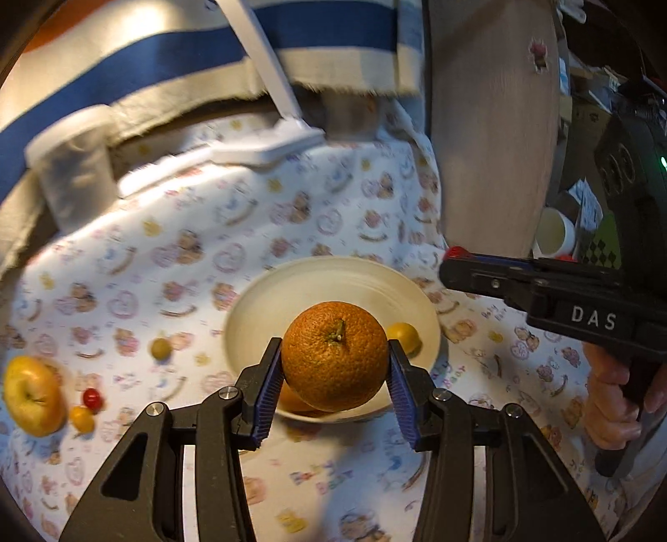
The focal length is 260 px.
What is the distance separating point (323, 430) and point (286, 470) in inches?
1.71

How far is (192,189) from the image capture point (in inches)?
8.04

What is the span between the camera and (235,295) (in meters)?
0.280

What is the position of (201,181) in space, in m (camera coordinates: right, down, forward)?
(-0.124, -0.092, 0.209)

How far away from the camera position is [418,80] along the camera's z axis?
0.685 feet

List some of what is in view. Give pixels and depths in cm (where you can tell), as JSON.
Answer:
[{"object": "cream plate", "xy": [334, 284], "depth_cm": 29.2}, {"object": "plastic container", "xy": [77, 179]}, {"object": "red cherry tomato", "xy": [93, 397]}, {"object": "small green fruit", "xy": [161, 348], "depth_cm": 21.0}, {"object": "yellow apple", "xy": [31, 394]}, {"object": "wooden panel", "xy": [492, 125], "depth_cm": 25.5}]

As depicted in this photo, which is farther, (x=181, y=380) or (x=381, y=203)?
(x=381, y=203)

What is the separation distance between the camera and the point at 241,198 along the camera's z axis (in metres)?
0.238

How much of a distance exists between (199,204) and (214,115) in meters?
0.163

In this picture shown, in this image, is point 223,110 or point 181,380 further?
point 223,110

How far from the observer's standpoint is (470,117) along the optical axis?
27.4cm

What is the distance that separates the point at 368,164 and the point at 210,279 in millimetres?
245

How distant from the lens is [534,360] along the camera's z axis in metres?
0.204

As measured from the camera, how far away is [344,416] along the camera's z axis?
15.9cm

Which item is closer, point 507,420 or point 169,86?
point 507,420

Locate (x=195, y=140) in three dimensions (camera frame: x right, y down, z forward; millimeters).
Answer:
(-179, -182, 267)

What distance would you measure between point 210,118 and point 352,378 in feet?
1.149

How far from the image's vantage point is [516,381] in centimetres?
18.9
